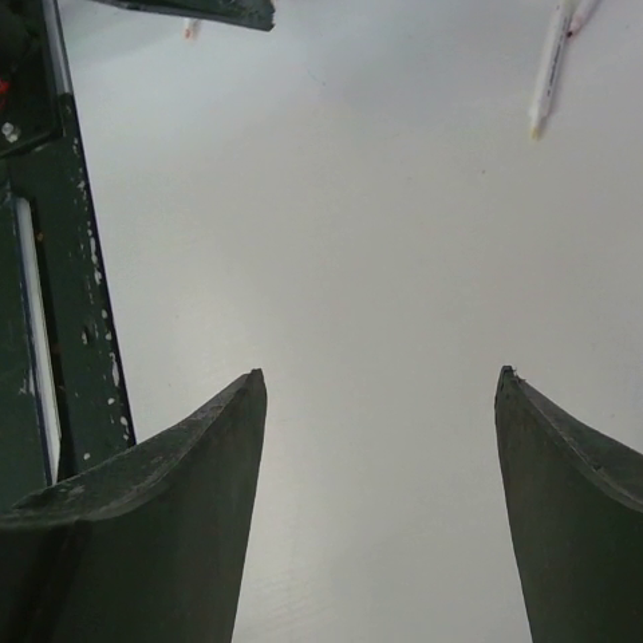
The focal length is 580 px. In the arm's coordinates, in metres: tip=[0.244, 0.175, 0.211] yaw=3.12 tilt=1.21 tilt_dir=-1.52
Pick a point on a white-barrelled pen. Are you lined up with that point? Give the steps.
White-barrelled pen: at (559, 47)
Spot straight below the gripper: (445, 452)
Error right in the picture ~ 0.088 m
Error up in the picture ~ 0.272 m
Picture right, in the arm's axes = (cos(yaw), sin(yaw)) = (cos(3.12), sin(3.12)) = (-1.000, 0.022)
Picture up, in the arm's axes = (-sin(yaw), cos(yaw)) = (-0.022, -1.000)
Move = error right * picture right + error up * picture up = 0.088 * (-1.000, 0.022) + 0.272 * (-0.022, -1.000) = (-0.094, -0.270) m
New position = tip + move = (0.244, 0.175) + (-0.094, -0.270) = (0.150, -0.095) m
Distance to move = sqrt((-0.094)**2 + (-0.270)**2) = 0.286 m
Lined up (within 0.02 m)? 0.286 >= 0.02, so no
